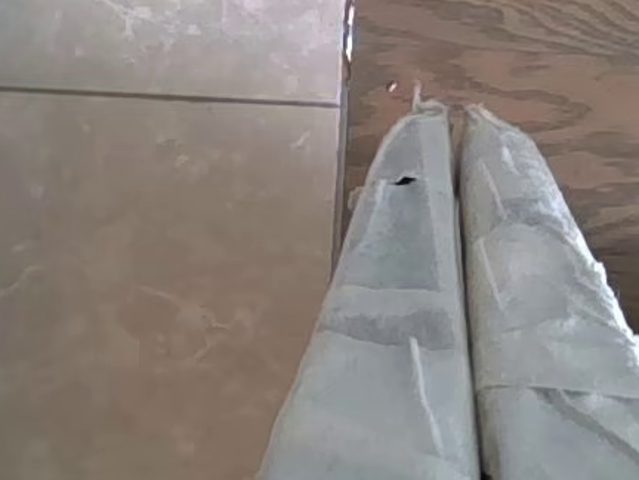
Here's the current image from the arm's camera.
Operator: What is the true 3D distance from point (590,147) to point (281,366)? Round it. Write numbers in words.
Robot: Nine inches.
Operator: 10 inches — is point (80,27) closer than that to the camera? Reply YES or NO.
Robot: NO.
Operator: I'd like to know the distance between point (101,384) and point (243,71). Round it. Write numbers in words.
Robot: Eight inches.
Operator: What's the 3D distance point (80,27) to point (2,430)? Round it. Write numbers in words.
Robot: Ten inches.
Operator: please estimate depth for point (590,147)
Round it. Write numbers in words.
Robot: Twenty-three inches.
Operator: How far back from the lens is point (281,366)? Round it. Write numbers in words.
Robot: Twenty-four inches.
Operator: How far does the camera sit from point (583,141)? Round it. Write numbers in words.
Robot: Twenty-three inches.
